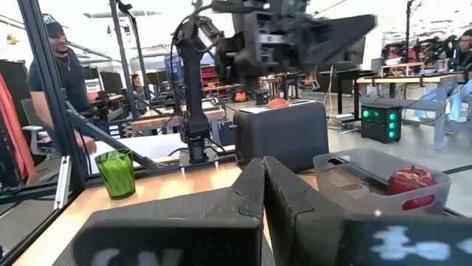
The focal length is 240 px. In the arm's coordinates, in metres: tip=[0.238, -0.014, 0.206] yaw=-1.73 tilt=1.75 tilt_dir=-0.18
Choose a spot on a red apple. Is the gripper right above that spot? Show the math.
Red apple: pixel (411, 181)
Where the gripper would land: below the image
Offset right in the image ≈ 0.248 m
Offset up in the image ≈ 0.242 m
Image right, in the arm's axes = (cos(yaw), sin(yaw)) = (cos(-1.73), sin(-1.73)) = (-0.159, -0.987)
Image up, in the arm's axes = (-sin(yaw), cos(yaw)) = (0.987, -0.159)
Move = offset right * image right + offset up * image up = 0.248 * (-0.159, -0.987) + 0.242 * (0.987, -0.159) = (0.199, -0.283) m
Target = tip + move = (0.238, -0.014) + (0.199, -0.283) = (0.437, -0.297) m
Distance to move = sqrt(0.199^2 + (-0.283)^2) = 0.346 m
Lined up (within 0.02 m)? 0.346 >= 0.02, so no
